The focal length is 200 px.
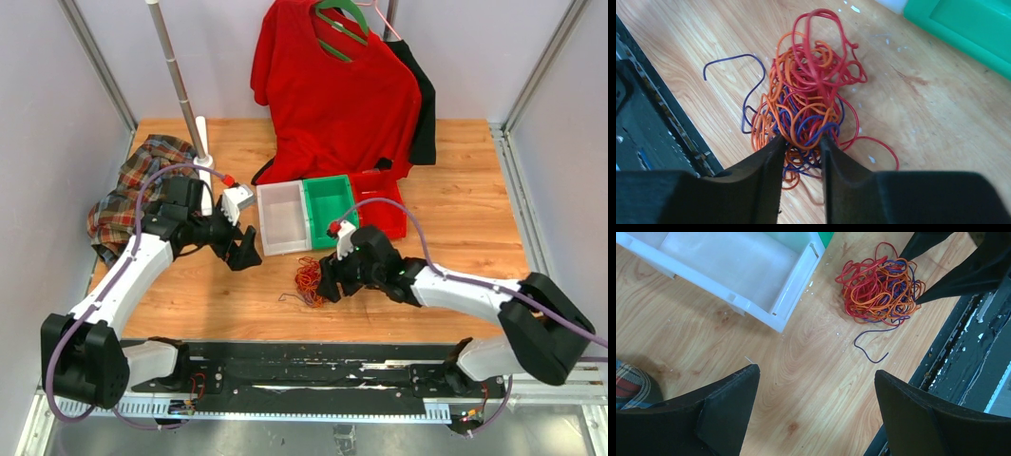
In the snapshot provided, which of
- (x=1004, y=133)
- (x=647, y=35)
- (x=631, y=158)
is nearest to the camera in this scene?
(x=1004, y=133)

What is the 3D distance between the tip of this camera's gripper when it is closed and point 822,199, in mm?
75

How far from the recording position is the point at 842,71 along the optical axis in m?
0.14

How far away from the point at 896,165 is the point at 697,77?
22.8 cm

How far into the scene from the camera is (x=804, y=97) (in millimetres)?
136

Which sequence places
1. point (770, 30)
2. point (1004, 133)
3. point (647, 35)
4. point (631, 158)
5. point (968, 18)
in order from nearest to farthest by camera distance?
point (968, 18) < point (1004, 133) < point (770, 30) < point (647, 35) < point (631, 158)

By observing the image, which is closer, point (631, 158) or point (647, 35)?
point (647, 35)

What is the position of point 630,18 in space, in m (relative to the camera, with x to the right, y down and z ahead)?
(-0.242, -0.124, 0.266)

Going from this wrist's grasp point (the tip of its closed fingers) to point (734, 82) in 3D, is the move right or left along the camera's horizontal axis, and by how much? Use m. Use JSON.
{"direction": "left", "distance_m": 0.076}

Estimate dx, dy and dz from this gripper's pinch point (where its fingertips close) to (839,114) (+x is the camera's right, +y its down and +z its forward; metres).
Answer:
(0.030, -0.017, 0.020)

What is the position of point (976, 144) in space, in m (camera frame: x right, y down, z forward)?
(0.117, 0.024, 0.141)

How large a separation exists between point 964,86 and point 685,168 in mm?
303

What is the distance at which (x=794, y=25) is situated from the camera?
17.8 cm

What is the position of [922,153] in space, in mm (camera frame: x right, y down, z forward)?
(86, 33, 154)

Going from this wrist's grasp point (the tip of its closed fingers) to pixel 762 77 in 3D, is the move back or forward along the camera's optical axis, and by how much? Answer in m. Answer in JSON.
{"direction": "forward", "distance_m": 0.051}

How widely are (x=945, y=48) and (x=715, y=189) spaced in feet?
0.55

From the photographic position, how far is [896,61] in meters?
0.16

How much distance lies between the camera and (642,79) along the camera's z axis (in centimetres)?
28.0

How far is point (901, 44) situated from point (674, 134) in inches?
10.99

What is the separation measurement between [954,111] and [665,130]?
316 mm

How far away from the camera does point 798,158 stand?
13.7cm

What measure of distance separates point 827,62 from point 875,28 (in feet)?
0.18

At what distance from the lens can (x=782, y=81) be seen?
0.14 metres

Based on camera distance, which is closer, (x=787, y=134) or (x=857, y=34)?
(x=787, y=134)

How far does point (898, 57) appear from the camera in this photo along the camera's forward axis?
155 millimetres

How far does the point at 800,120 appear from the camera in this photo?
134mm

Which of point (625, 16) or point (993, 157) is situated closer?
point (993, 157)
